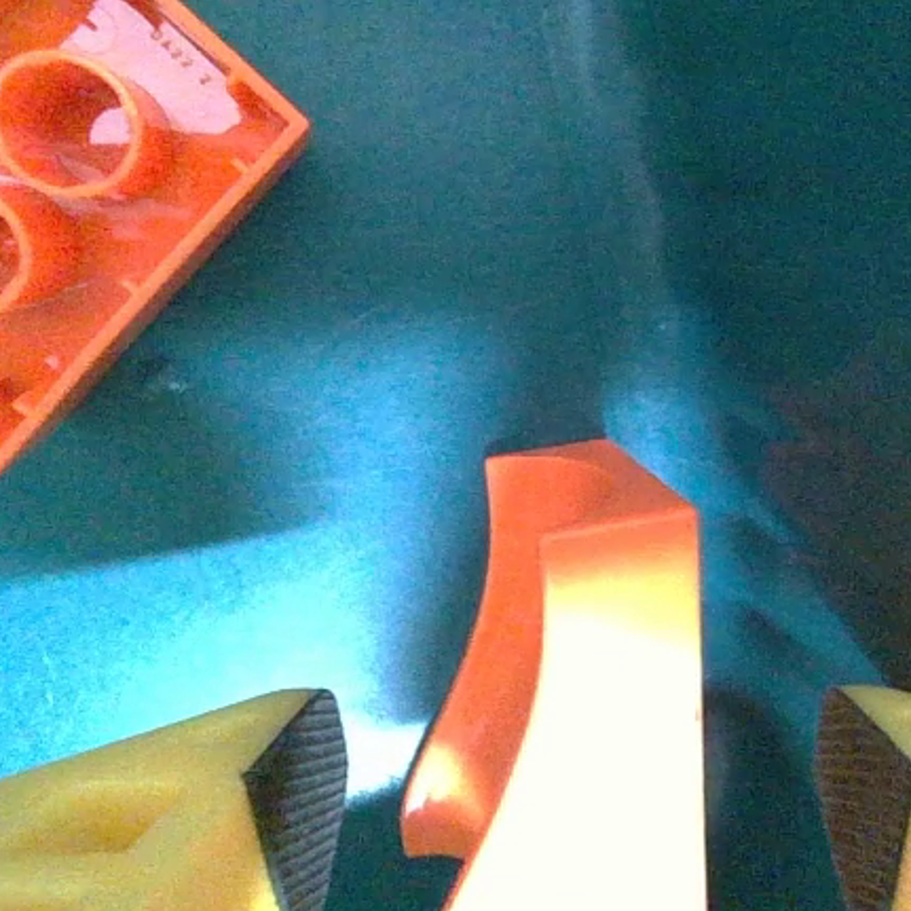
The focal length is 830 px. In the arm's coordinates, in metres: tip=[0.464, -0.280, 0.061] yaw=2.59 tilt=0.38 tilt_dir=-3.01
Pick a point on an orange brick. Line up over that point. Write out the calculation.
Orange brick: pixel (571, 633)
Going straight down, the gripper lands at: (583, 725)
Gap right in the image ≈ -0.002 m
Gap up in the image ≈ 0.013 m
Image right, in the arm's axes = (cos(yaw), sin(yaw)) = (cos(2.59), sin(2.59)) = (-0.852, 0.524)
Image up, in the arm's axes = (-sin(yaw), cos(yaw)) = (-0.524, -0.852)
Move = gap right × image right + gap up × image up = -0.002 × (-0.852, 0.524) + 0.013 × (-0.524, -0.852) = (-0.005, -0.012) m
New position = tip + move = (0.464, -0.280) + (-0.005, -0.012) = (0.459, -0.292) m
Distance to move = √((-0.005)² + (-0.012)²) = 0.013 m
Lined up to begin with (within 0.02 m)? 0.013 < 0.02, so yes
